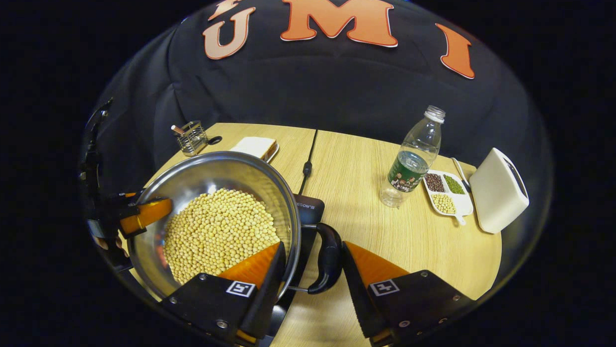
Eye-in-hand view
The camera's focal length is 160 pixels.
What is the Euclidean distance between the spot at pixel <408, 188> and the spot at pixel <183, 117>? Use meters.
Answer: The vector from the spot at pixel <408, 188> to the spot at pixel <183, 117> has a length of 1.081 m.
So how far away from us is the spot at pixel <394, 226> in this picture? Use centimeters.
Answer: Measured from the camera, the spot at pixel <394, 226> is 25.5 cm away.
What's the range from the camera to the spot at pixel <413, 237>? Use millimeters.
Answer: From where the picture was taken, the spot at pixel <413, 237> is about 232 mm away.
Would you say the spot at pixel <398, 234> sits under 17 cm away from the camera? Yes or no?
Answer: No
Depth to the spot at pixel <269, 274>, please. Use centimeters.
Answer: From the viewpoint of this photo, the spot at pixel <269, 274> is 8.4 cm away.
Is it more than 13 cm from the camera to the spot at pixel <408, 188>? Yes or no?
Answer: Yes
